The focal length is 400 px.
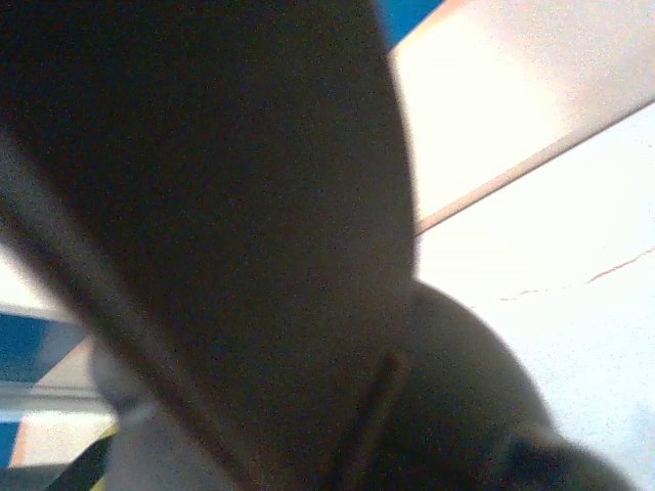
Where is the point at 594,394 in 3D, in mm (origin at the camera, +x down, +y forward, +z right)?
(74, 196, 133)

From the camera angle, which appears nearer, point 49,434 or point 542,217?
point 542,217

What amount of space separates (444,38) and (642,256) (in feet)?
0.475

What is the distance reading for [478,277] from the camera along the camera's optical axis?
0.848 feet

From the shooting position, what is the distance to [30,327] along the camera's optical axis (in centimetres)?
39.6

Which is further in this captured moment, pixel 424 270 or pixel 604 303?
pixel 424 270

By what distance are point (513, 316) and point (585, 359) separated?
0.141 ft

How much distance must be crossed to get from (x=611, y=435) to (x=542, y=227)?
112 millimetres

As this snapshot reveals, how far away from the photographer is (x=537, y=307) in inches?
8.96

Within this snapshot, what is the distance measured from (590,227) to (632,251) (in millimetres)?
24

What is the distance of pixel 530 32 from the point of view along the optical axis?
0.183 metres

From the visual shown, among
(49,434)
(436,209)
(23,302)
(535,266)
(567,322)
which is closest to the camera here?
(567,322)

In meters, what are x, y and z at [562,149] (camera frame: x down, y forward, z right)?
(-0.059, 0.245, 0.146)

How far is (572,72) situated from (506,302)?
0.130 metres

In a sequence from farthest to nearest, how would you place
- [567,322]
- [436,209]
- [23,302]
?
[23,302] → [436,209] → [567,322]

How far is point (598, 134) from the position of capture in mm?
231

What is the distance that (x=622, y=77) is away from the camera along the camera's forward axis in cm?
20.8

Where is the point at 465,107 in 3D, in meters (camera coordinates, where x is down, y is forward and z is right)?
(-0.074, 0.217, 0.076)

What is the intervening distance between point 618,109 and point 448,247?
0.410 feet

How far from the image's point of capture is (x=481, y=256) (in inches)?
10.30

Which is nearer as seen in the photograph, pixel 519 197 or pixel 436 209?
pixel 519 197

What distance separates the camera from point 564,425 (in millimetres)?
202

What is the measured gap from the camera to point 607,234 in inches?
8.36
